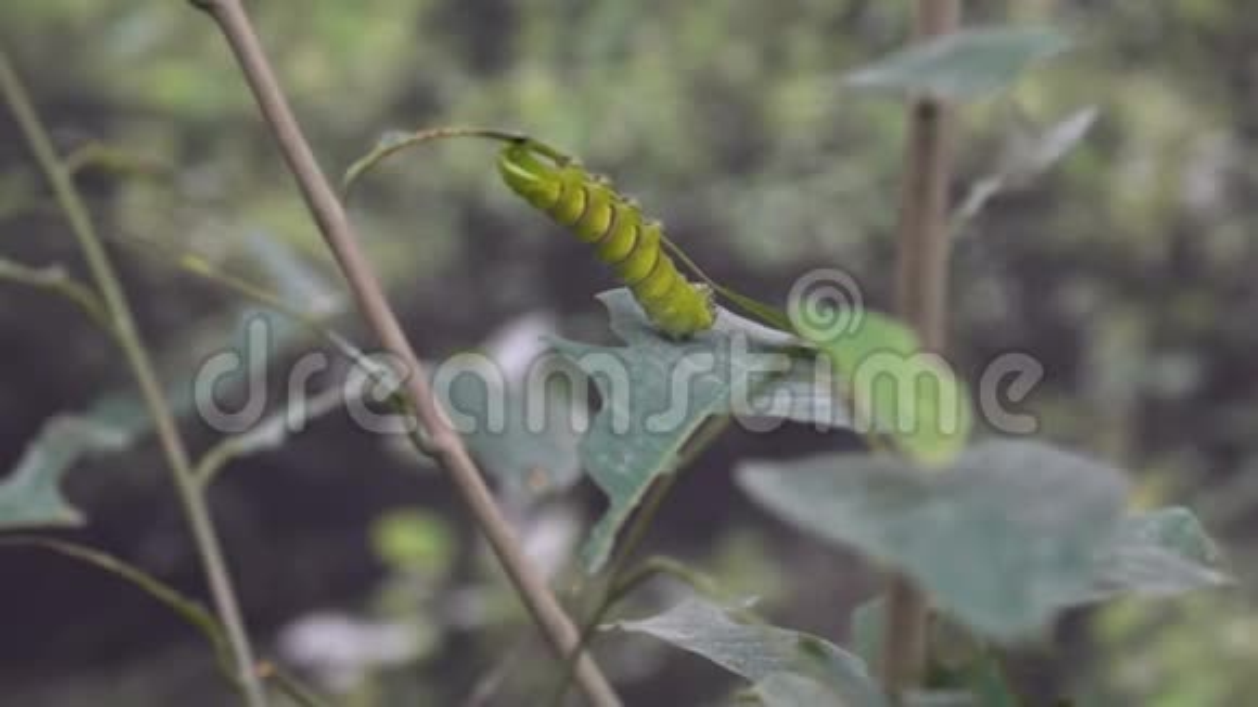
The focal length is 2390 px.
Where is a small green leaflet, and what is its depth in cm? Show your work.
Location: (964, 525)
Endpoints: (742, 486), (1102, 547)
Span in the image = √((1102 - 742)² + (547 - 486)²) = 365 px
Real span ≈ 7.8 cm
Depth = focal length × real span / span in the image = 2390 × 7.8 / 365 = 51.1 cm
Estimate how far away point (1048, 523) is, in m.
0.514
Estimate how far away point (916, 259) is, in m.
0.699
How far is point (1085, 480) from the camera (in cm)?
52.0
